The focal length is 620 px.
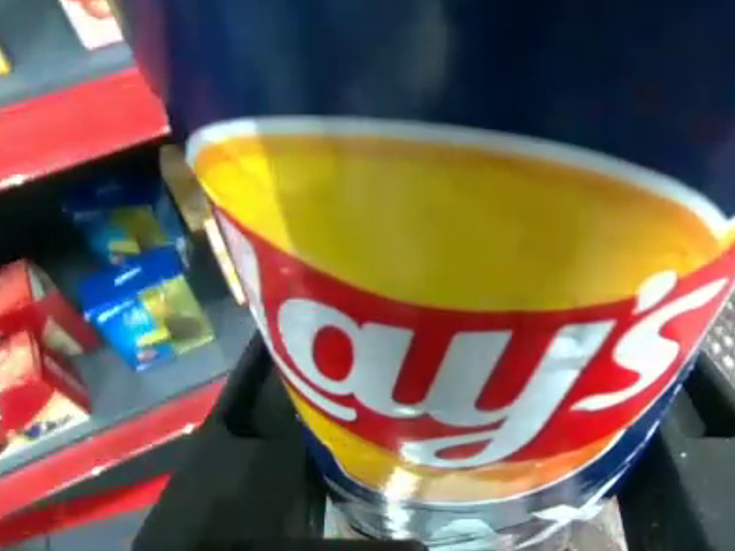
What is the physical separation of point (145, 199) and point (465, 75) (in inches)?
27.20

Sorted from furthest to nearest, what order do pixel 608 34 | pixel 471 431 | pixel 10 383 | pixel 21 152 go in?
1. pixel 10 383
2. pixel 21 152
3. pixel 471 431
4. pixel 608 34

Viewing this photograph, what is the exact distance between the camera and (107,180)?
69.2 cm

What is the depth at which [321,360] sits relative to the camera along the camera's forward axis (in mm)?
58

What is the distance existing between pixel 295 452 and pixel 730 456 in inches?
2.19

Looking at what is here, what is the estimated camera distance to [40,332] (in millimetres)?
659

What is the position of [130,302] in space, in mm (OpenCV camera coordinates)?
(-229, 26, 613)

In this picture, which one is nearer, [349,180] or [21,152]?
[349,180]

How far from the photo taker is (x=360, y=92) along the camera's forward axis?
0.122 ft

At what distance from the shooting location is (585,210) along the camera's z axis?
1.59 inches

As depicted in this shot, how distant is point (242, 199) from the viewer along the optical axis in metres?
0.048

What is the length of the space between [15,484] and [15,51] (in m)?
0.532

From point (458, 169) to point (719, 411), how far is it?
0.066m

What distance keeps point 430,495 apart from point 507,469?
0.011 metres

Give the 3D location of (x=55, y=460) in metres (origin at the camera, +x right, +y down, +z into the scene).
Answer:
(-0.330, 0.196, 0.677)

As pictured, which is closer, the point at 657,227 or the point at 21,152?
the point at 657,227

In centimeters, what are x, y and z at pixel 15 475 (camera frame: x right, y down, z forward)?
(-36.5, 20.8, 66.7)

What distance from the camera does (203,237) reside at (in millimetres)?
753

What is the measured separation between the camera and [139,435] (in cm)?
70.0

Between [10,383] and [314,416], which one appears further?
[10,383]

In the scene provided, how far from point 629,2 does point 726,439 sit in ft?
0.212

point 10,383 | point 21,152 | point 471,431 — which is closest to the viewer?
point 471,431

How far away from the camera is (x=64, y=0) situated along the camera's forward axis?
29.7 centimetres
